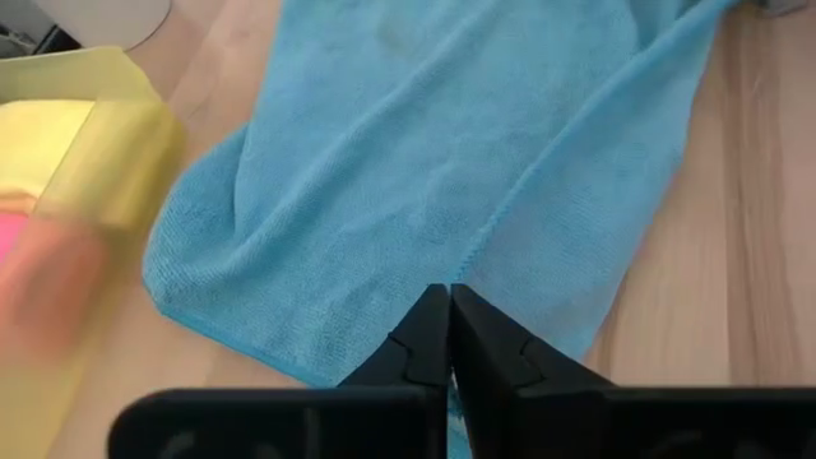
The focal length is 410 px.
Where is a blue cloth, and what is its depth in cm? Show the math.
Pixel: (454, 152)
Endpoints: (172, 193), (663, 193)
Apparent span = 663 - 172 = 491 px
Actual span ≈ 26.0 cm
Depth = focal length · actual span / apparent span = 410 · 26.0 / 491 = 21.7 cm
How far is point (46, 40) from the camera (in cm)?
38.1
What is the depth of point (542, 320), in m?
0.184
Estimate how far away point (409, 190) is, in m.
0.231
